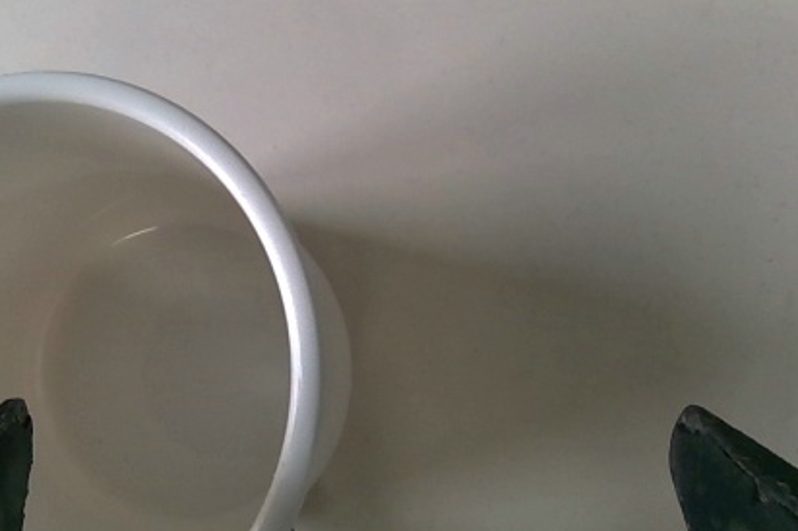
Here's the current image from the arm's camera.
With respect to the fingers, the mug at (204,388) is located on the left.
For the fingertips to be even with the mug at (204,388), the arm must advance 7.8 centimeters.
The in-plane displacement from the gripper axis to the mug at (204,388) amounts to 3.0 centimeters left and 5.9 centimeters down.
